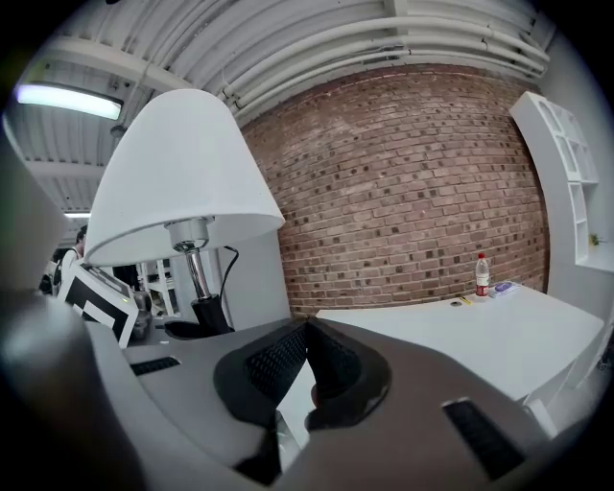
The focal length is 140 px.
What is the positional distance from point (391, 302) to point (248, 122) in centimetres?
198.7

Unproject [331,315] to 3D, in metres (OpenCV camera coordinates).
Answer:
(0.122, 0.368, 0.707)

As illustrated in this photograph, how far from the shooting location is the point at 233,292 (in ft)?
1.917

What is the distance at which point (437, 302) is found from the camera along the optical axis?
541 millimetres

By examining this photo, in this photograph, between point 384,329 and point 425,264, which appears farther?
point 425,264

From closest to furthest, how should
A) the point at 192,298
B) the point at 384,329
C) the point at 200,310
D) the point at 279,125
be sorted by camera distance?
the point at 200,310 < the point at 384,329 < the point at 192,298 < the point at 279,125

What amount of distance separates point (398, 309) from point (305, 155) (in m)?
1.112

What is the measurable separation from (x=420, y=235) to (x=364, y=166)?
1.736 ft

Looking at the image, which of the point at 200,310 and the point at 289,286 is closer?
the point at 200,310

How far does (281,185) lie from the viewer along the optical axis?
1.030 m

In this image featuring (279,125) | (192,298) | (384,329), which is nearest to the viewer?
(384,329)

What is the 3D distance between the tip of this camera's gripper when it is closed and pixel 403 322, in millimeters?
628

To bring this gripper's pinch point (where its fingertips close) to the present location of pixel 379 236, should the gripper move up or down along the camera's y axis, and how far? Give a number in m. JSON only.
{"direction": "up", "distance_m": 0.106}

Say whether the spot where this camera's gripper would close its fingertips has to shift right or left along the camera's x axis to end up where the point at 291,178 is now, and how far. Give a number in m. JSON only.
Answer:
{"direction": "left", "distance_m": 0.115}

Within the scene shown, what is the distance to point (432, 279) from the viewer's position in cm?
67.4

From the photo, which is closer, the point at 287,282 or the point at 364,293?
the point at 364,293

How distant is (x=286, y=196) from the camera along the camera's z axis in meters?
1.017

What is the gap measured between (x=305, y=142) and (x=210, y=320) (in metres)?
1.168

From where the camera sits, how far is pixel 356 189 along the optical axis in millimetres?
826

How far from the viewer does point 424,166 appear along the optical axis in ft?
2.145

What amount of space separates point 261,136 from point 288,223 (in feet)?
2.871

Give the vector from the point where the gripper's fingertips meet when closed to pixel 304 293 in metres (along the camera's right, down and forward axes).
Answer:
(-0.017, 0.289, 0.888)

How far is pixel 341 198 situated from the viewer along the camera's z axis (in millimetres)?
866

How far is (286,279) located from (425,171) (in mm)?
1158

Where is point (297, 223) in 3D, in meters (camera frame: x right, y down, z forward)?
(-0.070, -0.149, 0.990)

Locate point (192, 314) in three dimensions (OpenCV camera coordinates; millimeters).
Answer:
(-610, 362, 604)

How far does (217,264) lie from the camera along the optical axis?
53.5cm
